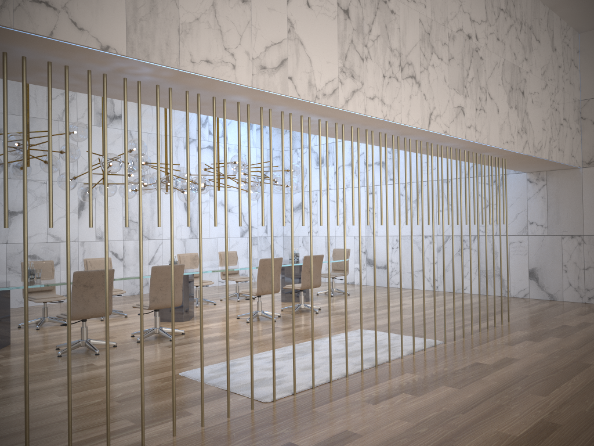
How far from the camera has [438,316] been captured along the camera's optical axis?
8279 mm

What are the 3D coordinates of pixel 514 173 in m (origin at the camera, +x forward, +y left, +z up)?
(10.39, -4.40, 1.00)

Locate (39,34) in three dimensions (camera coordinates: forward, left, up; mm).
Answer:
(2761, 1384, 1010)

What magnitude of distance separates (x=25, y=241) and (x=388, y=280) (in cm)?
363

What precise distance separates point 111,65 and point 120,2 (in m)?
0.40

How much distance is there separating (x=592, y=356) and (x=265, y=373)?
3576 millimetres

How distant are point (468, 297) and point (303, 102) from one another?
750 cm

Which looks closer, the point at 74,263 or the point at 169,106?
the point at 169,106

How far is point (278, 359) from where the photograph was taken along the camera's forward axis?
561 centimetres

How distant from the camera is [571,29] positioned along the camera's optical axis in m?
9.26

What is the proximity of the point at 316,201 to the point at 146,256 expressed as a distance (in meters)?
4.82

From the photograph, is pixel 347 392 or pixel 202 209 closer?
pixel 347 392

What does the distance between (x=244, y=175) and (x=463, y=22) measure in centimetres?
453

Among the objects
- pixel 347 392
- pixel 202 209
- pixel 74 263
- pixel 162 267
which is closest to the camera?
pixel 347 392

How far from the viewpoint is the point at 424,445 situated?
11.1 feet

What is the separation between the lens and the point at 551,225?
9.91 meters

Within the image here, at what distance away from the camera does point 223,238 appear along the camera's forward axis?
1357 cm

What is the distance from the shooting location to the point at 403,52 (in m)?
5.30

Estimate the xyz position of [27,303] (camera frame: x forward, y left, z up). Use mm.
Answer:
(2940, 1540, -459)

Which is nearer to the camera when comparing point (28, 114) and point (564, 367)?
point (564, 367)

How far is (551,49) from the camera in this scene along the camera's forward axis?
8.49m

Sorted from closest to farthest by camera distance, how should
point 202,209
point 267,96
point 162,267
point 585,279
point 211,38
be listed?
point 211,38 → point 267,96 → point 162,267 → point 585,279 → point 202,209

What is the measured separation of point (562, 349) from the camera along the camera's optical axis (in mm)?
5977
